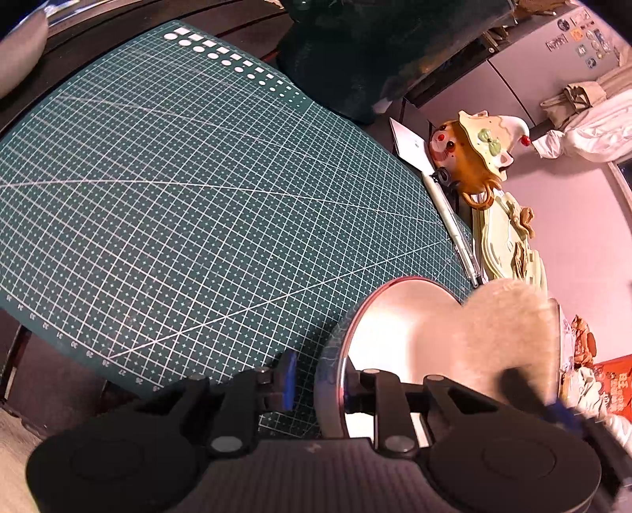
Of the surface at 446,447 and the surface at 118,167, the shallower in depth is the surface at 446,447.
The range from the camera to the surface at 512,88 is forty-two inches.
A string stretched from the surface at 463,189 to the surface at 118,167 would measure fifteen inches.
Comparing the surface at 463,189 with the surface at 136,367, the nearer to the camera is the surface at 136,367.
